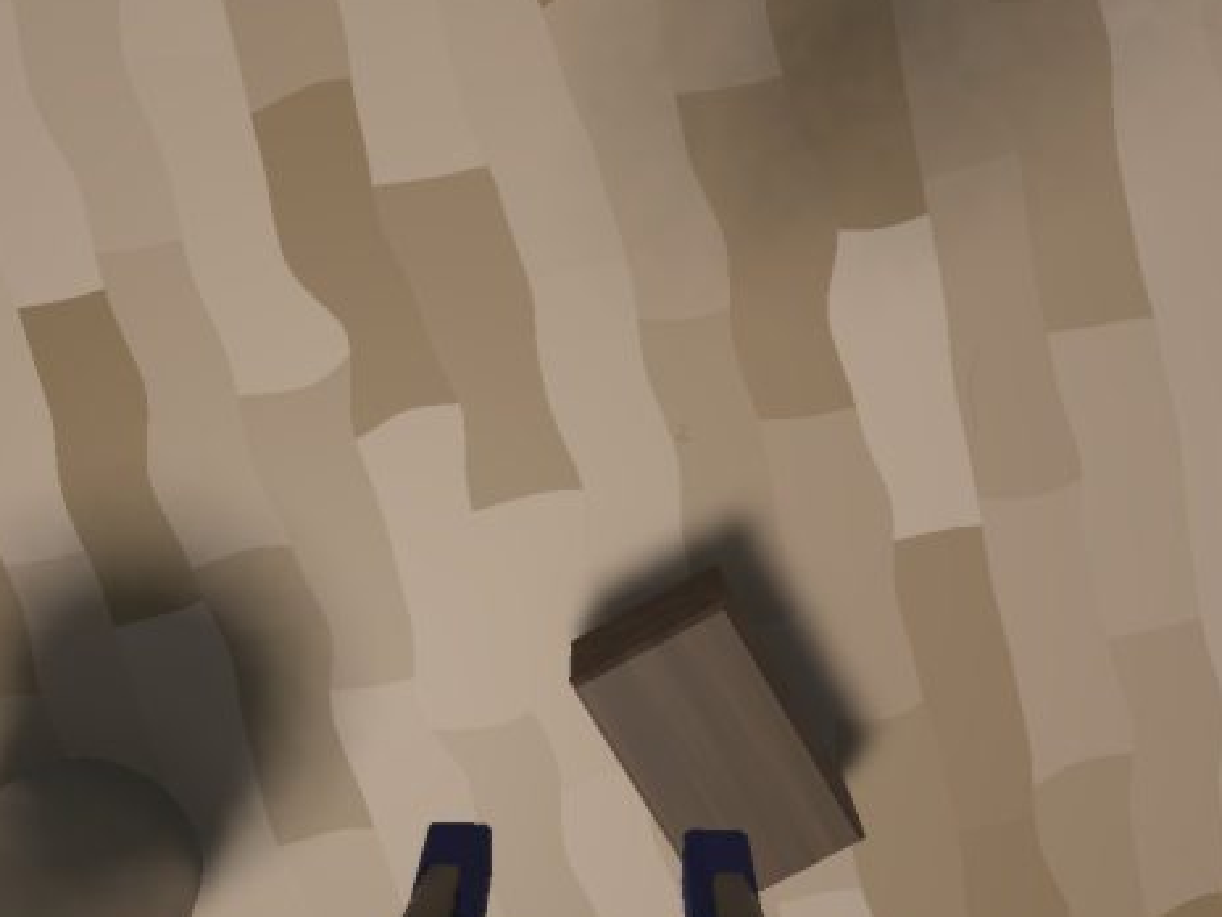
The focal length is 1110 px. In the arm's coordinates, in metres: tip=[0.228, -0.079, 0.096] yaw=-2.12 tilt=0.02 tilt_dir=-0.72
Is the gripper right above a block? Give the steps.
Block: pixel (712, 728)
Where the gripper would land: (594, 528)
Gap right in the picture ≈ 0.028 m
Gap up in the picture ≈ -0.038 m
Picture right, in the arm's axes = (cos(yaw), sin(yaw)) = (cos(-2.12), sin(-2.12)) = (-0.522, -0.853)
Picture up, in the arm's axes = (-sin(yaw), cos(yaw)) = (0.853, -0.522)
Move = gap right * picture right + gap up * picture up = 0.028 * (-0.522, -0.853) + (-0.038) * (0.853, -0.522) = (-0.047, -0.004) m
New position = tip + move = (0.228, -0.079) + (-0.047, -0.004) = (0.181, -0.083) m
Distance to move = sqrt((-0.047)^2 + (-0.004)^2) = 0.047 m
Lined up (within 0.02 m)? 0.047 >= 0.02, so no
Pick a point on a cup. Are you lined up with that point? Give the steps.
Cup: pixel (14, 905)
Where the gripper would land: (594, 528)
Gap right in the picture ≈ -0.110 m
Gap up in the picture ≈ -0.057 m
Picture right, in the arm's axes = (cos(yaw), sin(yaw)) = (cos(-2.12), sin(-2.12)) = (-0.522, -0.853)
Picture up, in the arm's axes = (-sin(yaw), cos(yaw)) = (0.853, -0.522)
Move = gap right * picture right + gap up * picture up = -0.110 * (-0.522, -0.853) + (-0.057) * (0.853, -0.522) = (0.009, 0.124) m
New position = tip + move = (0.228, -0.079) + (0.009, 0.124) = (0.237, 0.045) m
Distance to move = sqrt(0.009^2 + 0.124^2) = 0.124 m
Lined up (within 0.02 m)? 0.124 >= 0.02, so no
